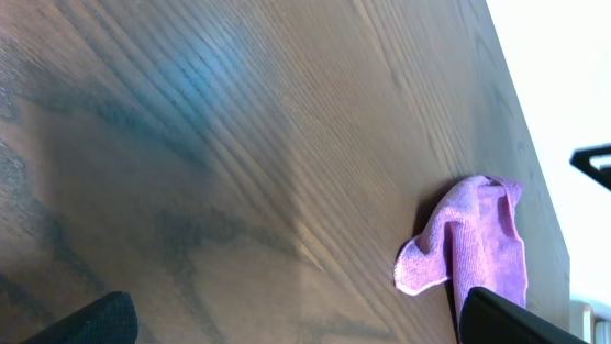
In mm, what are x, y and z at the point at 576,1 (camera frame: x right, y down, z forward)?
(406, -256, 554)

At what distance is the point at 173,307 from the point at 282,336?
7.3 centimetres

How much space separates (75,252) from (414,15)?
354 mm

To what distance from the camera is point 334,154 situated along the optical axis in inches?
9.68

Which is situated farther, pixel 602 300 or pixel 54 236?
pixel 602 300

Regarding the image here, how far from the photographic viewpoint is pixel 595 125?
27.35 inches

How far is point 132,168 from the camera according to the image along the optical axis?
0.144 meters

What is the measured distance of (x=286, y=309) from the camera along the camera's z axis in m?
0.201

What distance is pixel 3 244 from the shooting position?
11.2 centimetres

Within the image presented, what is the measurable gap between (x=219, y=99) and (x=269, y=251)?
0.085m

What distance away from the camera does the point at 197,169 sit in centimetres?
16.7

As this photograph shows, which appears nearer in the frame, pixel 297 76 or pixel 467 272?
pixel 297 76

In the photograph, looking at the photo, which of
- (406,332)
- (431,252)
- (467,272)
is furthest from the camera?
(467,272)

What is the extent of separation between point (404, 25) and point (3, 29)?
31.1 cm

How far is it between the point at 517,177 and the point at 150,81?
2.060 ft

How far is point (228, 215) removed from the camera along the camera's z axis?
0.178 m

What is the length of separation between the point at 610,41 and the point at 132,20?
715mm

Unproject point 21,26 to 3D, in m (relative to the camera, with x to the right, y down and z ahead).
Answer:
(-0.099, -0.050, 0.120)

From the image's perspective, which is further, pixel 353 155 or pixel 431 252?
pixel 431 252

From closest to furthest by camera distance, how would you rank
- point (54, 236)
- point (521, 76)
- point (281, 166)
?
point (54, 236), point (281, 166), point (521, 76)

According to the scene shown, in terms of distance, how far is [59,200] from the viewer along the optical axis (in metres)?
0.124

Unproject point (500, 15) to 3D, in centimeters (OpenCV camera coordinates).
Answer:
(31.5, -25.2, 59.1)

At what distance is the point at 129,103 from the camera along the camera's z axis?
14.6 centimetres
